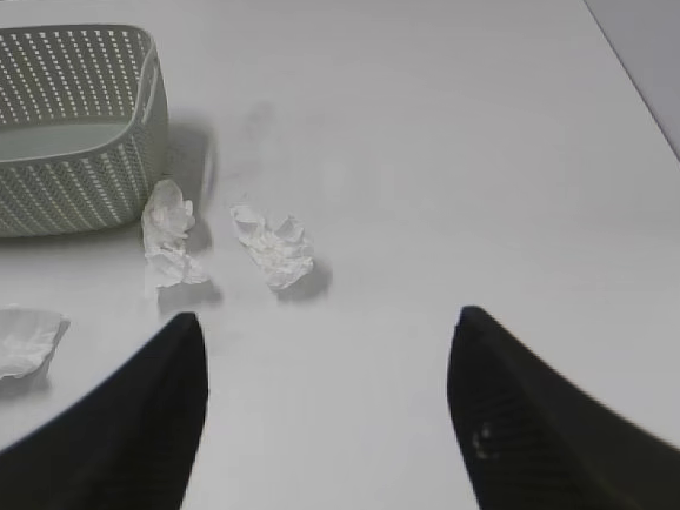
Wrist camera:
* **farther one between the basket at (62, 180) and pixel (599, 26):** pixel (599, 26)
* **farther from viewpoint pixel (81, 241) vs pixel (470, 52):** pixel (470, 52)
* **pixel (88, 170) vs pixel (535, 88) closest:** pixel (88, 170)
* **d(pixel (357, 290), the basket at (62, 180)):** 8.0 inches
